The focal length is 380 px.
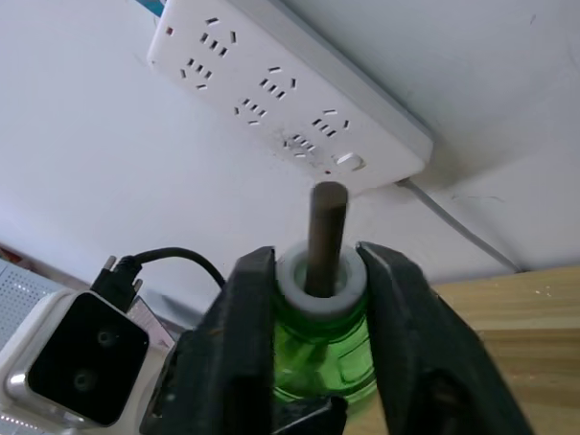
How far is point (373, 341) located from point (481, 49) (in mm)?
192

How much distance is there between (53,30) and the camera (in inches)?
11.81

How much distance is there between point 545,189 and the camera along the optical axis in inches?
10.82

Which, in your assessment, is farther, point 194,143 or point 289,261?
point 194,143

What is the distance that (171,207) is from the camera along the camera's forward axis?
52.5 centimetres

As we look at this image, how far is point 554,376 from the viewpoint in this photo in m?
0.278

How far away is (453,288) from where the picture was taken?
39.4cm

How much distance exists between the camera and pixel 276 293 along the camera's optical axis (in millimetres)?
85

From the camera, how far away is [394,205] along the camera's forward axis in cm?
35.1

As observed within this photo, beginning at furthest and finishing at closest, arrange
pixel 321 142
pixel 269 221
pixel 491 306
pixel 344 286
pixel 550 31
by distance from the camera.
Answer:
pixel 269 221
pixel 491 306
pixel 321 142
pixel 550 31
pixel 344 286

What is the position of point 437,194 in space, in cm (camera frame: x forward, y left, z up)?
(31.9, -12.5, 1.9)

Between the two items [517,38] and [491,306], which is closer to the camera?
[517,38]

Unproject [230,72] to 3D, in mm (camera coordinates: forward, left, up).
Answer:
(231, 37, 90)

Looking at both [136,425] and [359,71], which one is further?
[359,71]

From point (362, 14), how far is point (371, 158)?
0.308 ft

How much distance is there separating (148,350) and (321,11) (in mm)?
198

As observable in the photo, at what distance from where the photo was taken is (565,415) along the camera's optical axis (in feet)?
0.853

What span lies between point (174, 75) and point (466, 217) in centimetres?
26.7

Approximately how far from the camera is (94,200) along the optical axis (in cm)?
59.1

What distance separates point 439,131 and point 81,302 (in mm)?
236

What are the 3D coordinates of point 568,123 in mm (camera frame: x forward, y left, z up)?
(225, -168, 57)

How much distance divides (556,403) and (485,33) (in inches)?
10.09

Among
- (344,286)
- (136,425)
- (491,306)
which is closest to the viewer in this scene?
(344,286)
